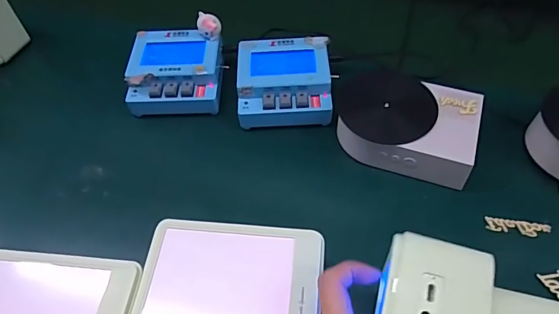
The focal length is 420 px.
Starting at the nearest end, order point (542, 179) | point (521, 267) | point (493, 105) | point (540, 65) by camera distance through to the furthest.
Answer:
point (521, 267)
point (542, 179)
point (493, 105)
point (540, 65)

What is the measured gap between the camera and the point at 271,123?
0.461m

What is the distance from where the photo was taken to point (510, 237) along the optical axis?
1.261 feet

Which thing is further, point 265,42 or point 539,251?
point 265,42

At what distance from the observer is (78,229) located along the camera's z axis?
0.411 meters

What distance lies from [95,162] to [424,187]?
34.7cm

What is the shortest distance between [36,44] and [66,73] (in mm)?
84

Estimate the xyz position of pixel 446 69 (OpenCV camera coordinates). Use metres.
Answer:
(0.204, -0.106, 0.518)

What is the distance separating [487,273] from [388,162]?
0.658ft

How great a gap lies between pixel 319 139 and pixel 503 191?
0.190 m

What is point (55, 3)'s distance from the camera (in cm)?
69.3

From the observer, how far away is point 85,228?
0.413 m

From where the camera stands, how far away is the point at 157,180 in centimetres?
44.4

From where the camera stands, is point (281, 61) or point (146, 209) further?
point (281, 61)

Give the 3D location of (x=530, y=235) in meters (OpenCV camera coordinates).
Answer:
(0.227, 0.071, 0.384)

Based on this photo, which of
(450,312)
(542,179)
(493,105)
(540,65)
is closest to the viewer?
(450,312)

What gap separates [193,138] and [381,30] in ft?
1.050

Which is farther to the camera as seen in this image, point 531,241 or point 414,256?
point 531,241

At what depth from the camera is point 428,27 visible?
56.8 cm

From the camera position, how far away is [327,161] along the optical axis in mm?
456

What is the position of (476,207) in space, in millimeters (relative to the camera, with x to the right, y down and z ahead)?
(187, 48, 403)

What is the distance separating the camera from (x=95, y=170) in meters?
0.455

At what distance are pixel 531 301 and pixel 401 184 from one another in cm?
19.7
